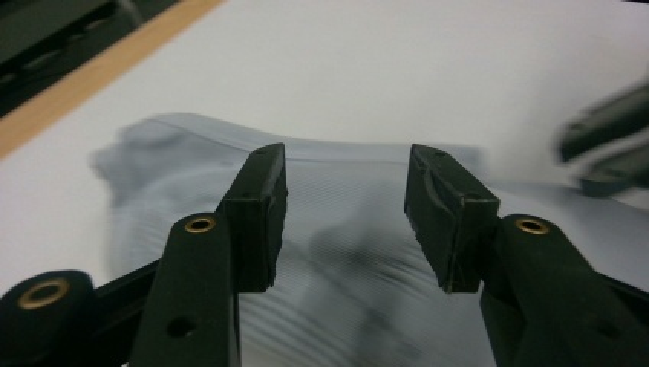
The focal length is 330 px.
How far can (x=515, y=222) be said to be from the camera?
0.251ft

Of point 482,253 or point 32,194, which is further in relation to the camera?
point 32,194

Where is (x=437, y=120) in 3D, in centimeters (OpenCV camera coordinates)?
(8.1, -4.6, 23.8)

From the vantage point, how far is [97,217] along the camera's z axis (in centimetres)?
22.1

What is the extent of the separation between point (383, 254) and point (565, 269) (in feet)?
0.41

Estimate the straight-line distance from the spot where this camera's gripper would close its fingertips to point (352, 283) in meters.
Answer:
0.08

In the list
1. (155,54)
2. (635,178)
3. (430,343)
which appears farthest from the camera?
(155,54)

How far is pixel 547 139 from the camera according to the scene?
0.22 meters

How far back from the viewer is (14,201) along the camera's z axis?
0.24 meters

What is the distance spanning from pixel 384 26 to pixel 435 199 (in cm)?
27.6

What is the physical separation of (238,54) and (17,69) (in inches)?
77.90

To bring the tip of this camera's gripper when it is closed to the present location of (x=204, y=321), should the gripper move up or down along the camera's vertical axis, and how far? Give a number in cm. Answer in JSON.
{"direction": "down", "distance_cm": 1.9}

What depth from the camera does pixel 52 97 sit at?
1.133 ft

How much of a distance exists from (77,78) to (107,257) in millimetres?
265

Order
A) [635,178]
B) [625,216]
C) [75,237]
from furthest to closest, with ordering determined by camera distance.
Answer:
[75,237]
[625,216]
[635,178]

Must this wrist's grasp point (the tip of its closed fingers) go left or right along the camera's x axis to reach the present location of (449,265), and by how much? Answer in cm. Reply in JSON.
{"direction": "right", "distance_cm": 2.2}

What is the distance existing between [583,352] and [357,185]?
0.552ft

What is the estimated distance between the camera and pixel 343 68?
0.29m

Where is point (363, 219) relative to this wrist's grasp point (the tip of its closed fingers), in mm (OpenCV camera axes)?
(13, 19, 86)

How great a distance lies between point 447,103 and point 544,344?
0.718 feet

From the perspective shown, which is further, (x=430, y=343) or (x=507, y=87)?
(x=507, y=87)

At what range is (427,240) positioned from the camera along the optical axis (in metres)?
0.10

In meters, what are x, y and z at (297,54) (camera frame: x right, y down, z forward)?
(-0.025, -0.119, 0.306)

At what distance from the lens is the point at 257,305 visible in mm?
175

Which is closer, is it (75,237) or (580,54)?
(75,237)

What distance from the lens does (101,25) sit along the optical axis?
185.9 cm

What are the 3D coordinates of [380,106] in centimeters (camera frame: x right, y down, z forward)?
(4.2, -5.9, 25.3)
